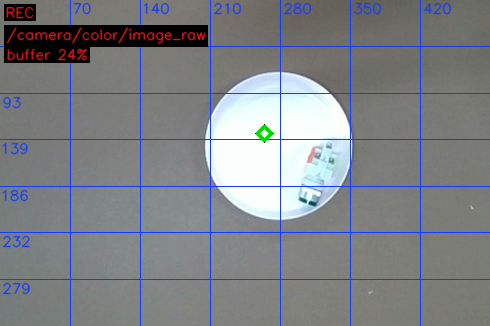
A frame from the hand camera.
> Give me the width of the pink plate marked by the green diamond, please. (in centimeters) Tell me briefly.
About 18.3cm, judging by the image.
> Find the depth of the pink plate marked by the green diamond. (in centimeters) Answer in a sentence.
It's roughly 61.8cm from the lens.
